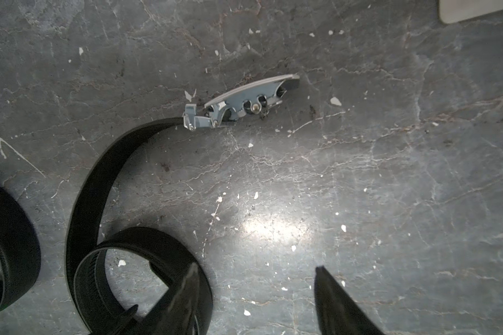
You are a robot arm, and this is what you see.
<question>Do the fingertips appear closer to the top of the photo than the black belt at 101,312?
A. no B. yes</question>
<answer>B</answer>
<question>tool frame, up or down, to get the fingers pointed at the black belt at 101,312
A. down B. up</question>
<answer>A</answer>
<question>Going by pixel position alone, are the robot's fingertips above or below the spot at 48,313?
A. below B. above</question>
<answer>B</answer>
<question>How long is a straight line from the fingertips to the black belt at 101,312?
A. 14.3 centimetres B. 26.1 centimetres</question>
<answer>B</answer>
